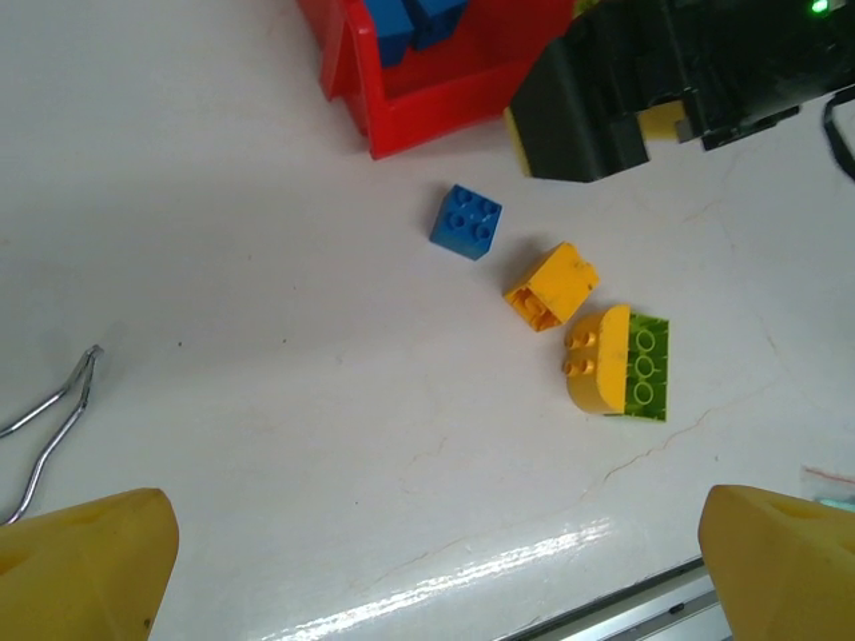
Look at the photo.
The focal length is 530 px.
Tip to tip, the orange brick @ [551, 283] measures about 4.9cm.
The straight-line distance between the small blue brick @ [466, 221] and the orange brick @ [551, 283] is 5.9cm.
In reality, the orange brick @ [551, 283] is 3.2cm wide.
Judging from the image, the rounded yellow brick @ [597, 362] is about 5.8cm long.
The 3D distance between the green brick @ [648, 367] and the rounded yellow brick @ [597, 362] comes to 4.5cm.
